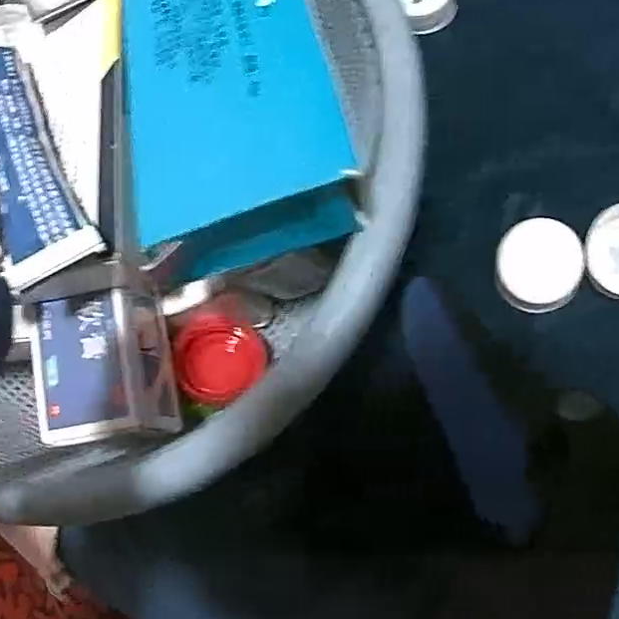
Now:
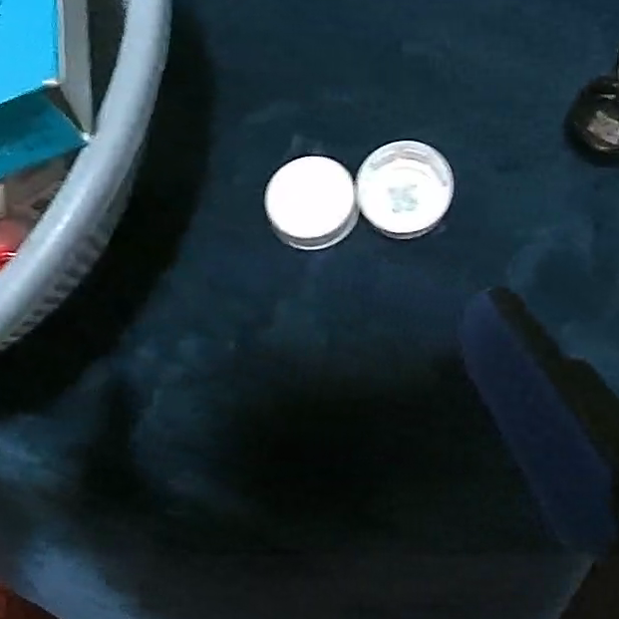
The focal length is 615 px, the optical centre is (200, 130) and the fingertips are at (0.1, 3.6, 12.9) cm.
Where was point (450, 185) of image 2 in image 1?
out of view
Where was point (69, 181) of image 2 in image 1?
[344, 268]
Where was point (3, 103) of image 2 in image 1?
[294, 194]
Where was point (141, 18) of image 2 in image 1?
[401, 86]
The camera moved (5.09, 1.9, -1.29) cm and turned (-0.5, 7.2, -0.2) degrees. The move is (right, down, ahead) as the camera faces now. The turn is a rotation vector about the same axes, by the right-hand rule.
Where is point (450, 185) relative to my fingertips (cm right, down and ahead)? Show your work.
Same point in image 1: out of view, so can't triangulate
Depth by eye ≈ 18.2 cm
Right of the camera ≈ 7.9 cm
Down from the camera ≈ 1.7 cm
Offset = (right, down, depth) - fingertips = (7.9, 1.7, 18.2) - (0.1, 3.6, 12.9) = (7.8, -1.9, 5.3) cm
Is that point where the fingertips would close? no
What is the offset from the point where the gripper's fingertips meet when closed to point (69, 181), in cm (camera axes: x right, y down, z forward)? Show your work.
Same point in image 1: (344, 268)
Lens distortion: small
Without the rotation = (344, 268) rotated by (0.5, -7.2, 0.2) degrees = (264, 260)
Parallax in x = 264 - 69 = 195 px
Pixels from centre = 264 - 200 = 64 px
Depth = (focal length · move right - pixels from centre · move ahead) / parallax = (615 · 5.09 - 64 · (-1.29)) / 195 = (3130.35 - (-82.56)) / 195 = 3212.91 / 195 = 16.5 cm
Right of the camera = (x - centre x) · depth / focal length = (69 - 200) · 16.5 / 615 = -3.5 cm
Down from the camera = (y - centre y) · depth / focal length = (181 - 130) · 16.5 / 615 = 1.4 cm
Offset = (right, down, depth) - fingertips = (-3.5, 1.4, 16.5) - (0.1, 3.6, 12.9) = (-3.6, -2.2, 3.6) cm
Is that point where the fingertips would close? no
